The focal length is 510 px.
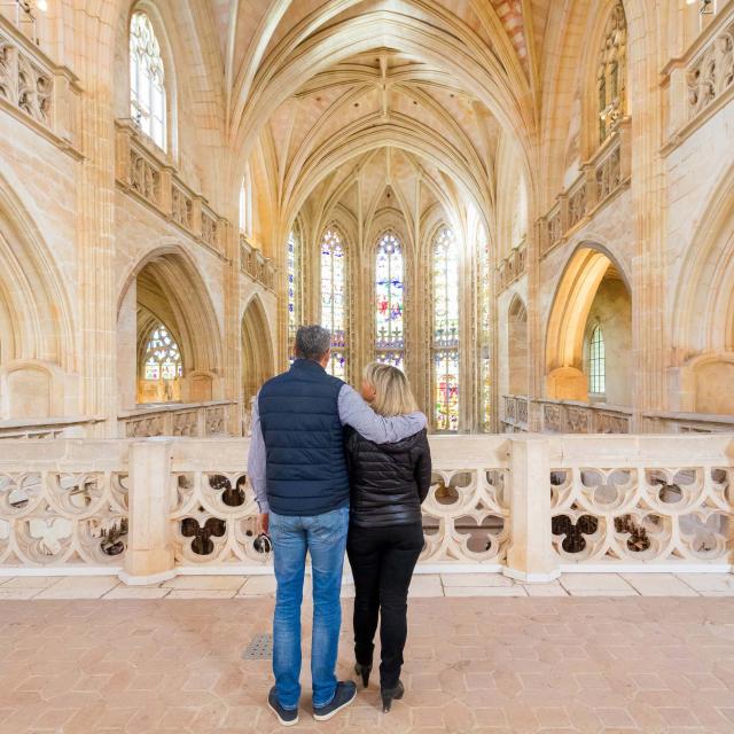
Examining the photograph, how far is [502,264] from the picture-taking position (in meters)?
18.5

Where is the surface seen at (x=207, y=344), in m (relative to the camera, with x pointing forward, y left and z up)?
(13.13, 4.09, 0.57)

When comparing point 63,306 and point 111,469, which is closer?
point 111,469

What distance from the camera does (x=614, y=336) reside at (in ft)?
49.4

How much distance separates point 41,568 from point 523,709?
344 centimetres

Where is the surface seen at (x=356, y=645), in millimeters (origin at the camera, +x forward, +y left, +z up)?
(2441, 52, -1321)

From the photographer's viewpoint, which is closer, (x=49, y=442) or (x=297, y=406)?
(x=297, y=406)

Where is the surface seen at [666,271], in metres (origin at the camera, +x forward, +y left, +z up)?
(7.00, -4.08, 1.30)

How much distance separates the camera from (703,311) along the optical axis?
6633 mm

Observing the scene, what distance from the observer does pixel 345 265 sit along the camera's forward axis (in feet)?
91.0

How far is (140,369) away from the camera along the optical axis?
23172mm

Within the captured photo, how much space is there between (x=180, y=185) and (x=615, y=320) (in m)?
12.3

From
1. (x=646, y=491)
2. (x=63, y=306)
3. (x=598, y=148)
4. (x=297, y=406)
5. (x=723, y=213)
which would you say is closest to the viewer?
(x=297, y=406)

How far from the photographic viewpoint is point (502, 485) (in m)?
3.98

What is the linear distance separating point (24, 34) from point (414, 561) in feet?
26.6

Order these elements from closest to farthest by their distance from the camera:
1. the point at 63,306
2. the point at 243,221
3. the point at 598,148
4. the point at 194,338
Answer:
1. the point at 63,306
2. the point at 598,148
3. the point at 194,338
4. the point at 243,221

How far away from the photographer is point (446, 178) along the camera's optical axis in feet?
80.6

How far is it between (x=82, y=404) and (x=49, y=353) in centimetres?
82

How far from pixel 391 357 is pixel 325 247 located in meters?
6.86

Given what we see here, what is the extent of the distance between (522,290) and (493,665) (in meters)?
14.4

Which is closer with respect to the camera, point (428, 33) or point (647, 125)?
point (647, 125)

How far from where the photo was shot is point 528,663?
2.56 metres

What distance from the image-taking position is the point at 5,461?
12.8 ft
